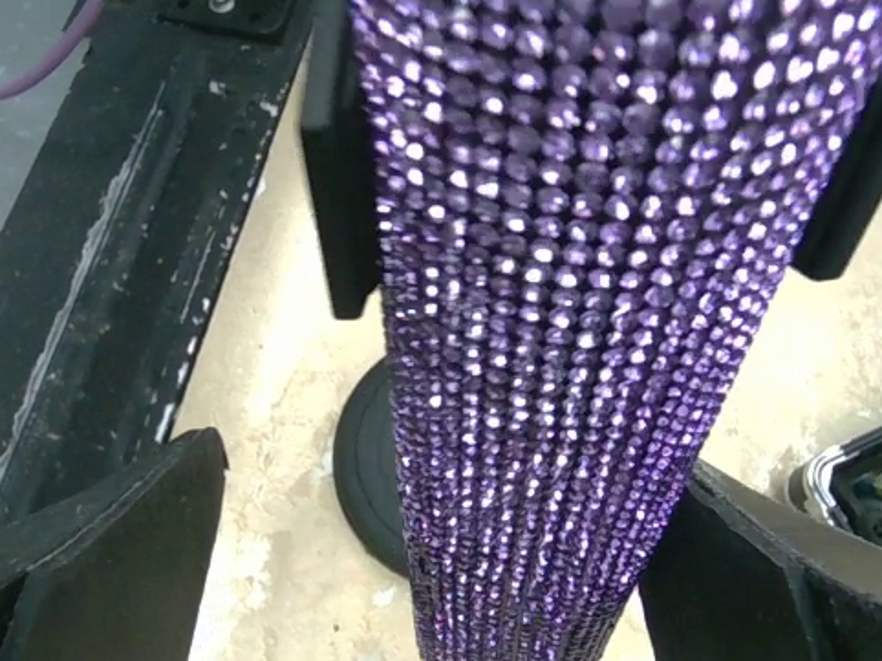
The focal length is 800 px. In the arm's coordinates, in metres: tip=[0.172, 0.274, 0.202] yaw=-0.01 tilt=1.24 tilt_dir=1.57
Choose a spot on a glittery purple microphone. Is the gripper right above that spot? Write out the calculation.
Glittery purple microphone: at (623, 50)
Spot straight below the gripper: (414, 490)
Error right in the image: about 0.017 m
Error up in the image: about 0.000 m
Image right, in the arm's axes = (cos(yaw), sin(yaw)) = (cos(-0.01), sin(-0.01)) = (1.000, -0.010)
Image up, in the arm's axes = (-sin(yaw), cos(yaw)) = (0.010, 1.000)
Move = error right * image right + error up * image up = 0.017 * (1.000, -0.010) + 0.000 * (0.010, 1.000) = (0.017, 0.000) m
Goal = tip + move = (0.172, 0.274) + (0.017, 0.000) = (0.189, 0.274) m
Length of the move = sqrt(0.017^2 + 0.000^2) = 0.017 m
Lined up (within 0.02 m)? 0.017 < 0.02, so yes
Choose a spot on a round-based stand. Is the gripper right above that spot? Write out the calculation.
Round-based stand: at (363, 431)
Spot straight below the gripper: (414, 490)
Error right in the image: about -0.028 m
Error up in the image: about 0.070 m
Image right, in the arm's axes = (cos(yaw), sin(yaw)) = (cos(-0.01), sin(-0.01)) = (1.000, -0.010)
Image up, in the arm's axes = (-sin(yaw), cos(yaw)) = (0.010, 1.000)
Move = error right * image right + error up * image up = -0.028 * (1.000, -0.010) + 0.070 * (0.010, 1.000) = (-0.027, 0.070) m
Goal = tip + move = (0.172, 0.274) + (-0.027, 0.070) = (0.145, 0.344) m
Length of the move = sqrt((-0.027)^2 + 0.070^2) = 0.075 m
Lined up (within 0.02 m)? 0.075 >= 0.02, so no
